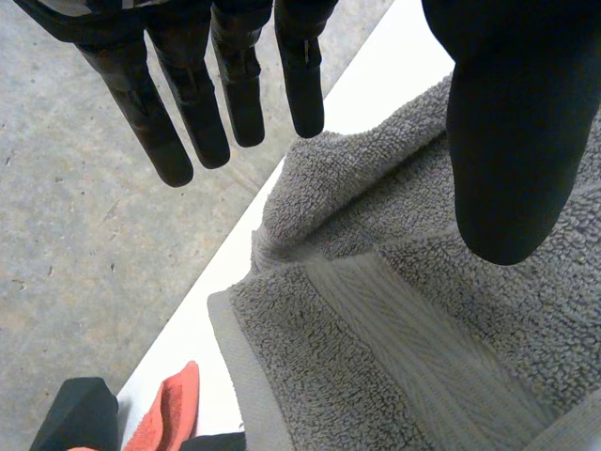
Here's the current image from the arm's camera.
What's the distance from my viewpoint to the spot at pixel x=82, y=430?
It's roughly 33 cm from the lens.
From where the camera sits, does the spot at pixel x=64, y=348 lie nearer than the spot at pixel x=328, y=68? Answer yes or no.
yes
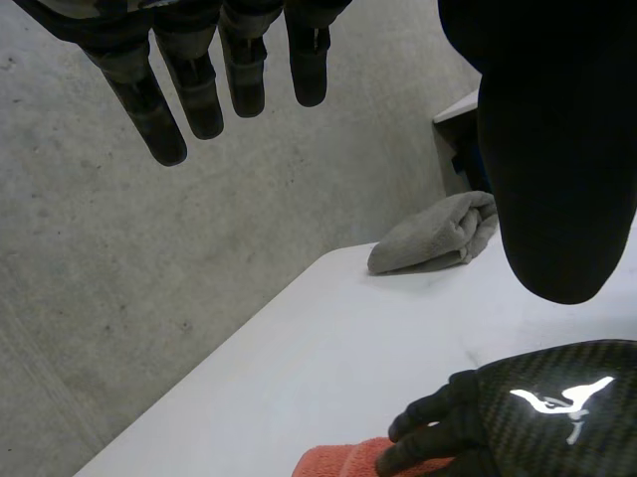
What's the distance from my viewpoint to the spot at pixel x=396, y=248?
It's roughly 69 cm from the lens.
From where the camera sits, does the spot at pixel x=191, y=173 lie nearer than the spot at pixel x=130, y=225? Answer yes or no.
no
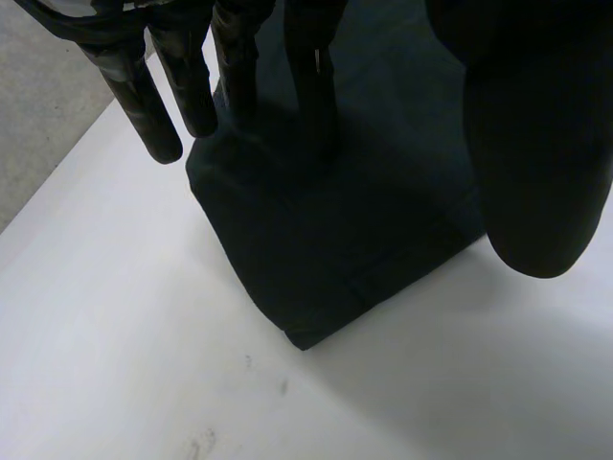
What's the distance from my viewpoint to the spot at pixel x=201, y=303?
It's roughly 21 cm from the lens.
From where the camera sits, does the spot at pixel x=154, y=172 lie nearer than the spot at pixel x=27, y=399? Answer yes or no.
no
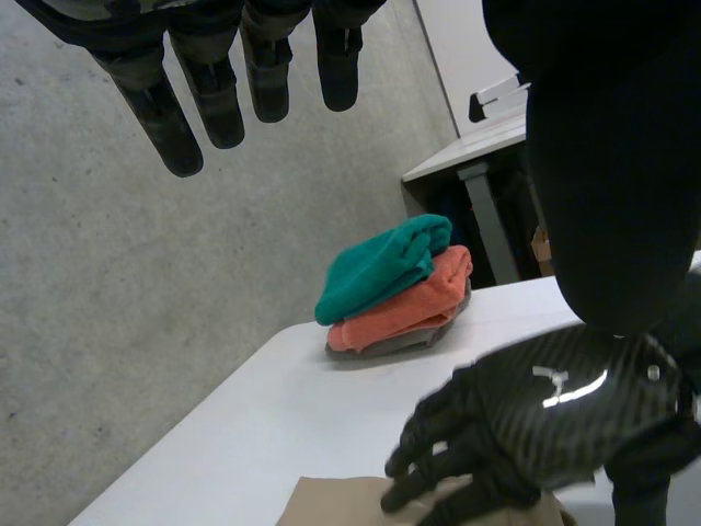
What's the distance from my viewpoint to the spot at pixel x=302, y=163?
It's roughly 122 cm from the lens.
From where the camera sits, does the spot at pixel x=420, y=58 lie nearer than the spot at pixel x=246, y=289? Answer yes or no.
no
